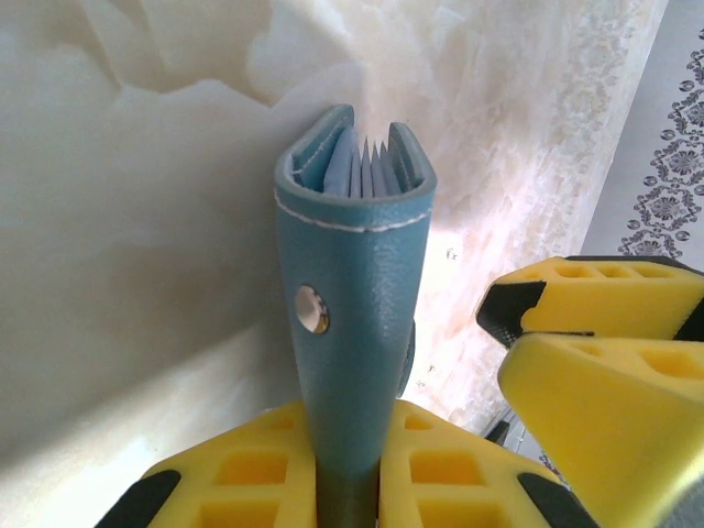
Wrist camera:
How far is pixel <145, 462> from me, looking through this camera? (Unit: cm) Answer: 10.3 cm
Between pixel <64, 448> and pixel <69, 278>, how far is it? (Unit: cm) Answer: 3.6 cm
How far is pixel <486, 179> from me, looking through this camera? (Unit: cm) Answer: 21.8 cm
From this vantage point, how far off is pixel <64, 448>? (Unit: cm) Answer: 8.5 cm
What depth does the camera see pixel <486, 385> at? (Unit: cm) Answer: 37.0 cm
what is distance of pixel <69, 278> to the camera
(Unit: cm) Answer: 7.6 cm
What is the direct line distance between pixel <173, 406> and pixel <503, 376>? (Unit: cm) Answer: 7.9 cm
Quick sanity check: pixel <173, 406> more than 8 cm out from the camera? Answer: Yep
